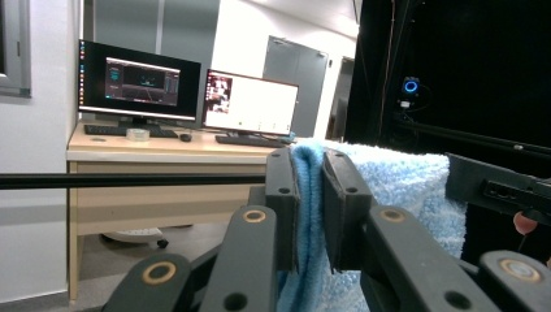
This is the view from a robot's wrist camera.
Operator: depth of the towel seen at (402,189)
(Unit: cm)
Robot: That's 13.1 cm.
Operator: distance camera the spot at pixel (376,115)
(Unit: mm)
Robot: Its depth is about 1459 mm.
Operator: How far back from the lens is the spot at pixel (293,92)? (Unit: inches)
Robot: It's roughly 74.7 in from the lens.
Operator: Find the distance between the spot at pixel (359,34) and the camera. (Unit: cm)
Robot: That's 133.9 cm.
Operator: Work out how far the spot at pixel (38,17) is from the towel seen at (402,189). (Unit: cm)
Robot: Looks like 129.5 cm.
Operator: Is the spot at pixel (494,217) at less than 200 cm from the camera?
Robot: yes
